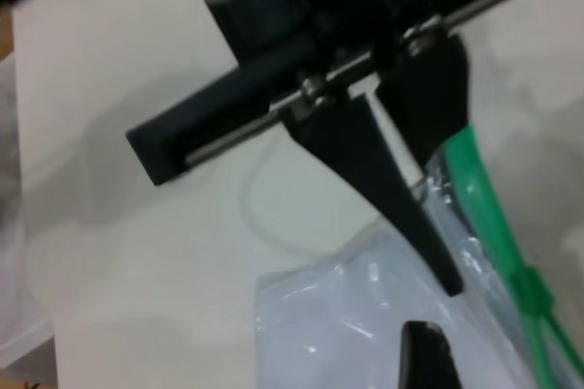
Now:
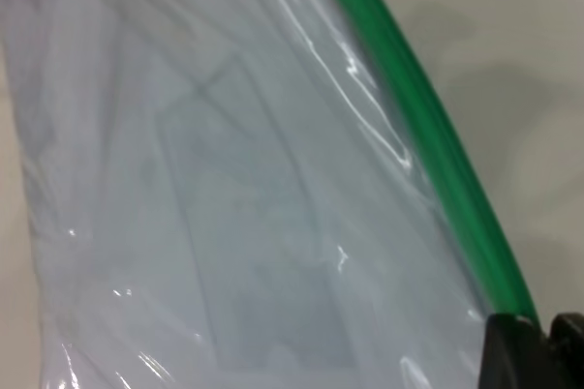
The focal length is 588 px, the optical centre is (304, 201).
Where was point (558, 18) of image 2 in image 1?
out of view
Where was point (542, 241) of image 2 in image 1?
out of view
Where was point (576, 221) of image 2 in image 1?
out of view
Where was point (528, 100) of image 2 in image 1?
out of view
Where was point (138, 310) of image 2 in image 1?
hidden
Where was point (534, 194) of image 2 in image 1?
out of view
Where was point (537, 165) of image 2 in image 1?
out of view
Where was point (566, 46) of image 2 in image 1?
out of view
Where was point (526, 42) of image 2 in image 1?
out of view
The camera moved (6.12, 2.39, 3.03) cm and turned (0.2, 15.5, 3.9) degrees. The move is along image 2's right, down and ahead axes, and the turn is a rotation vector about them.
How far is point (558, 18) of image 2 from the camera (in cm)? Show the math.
Match in image 1: out of view, so can't triangulate
Depth by eye ~ 24.1 cm
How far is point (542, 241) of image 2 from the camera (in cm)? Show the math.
Match in image 1: out of view, so can't triangulate
Depth by eye ~ 21.5 cm
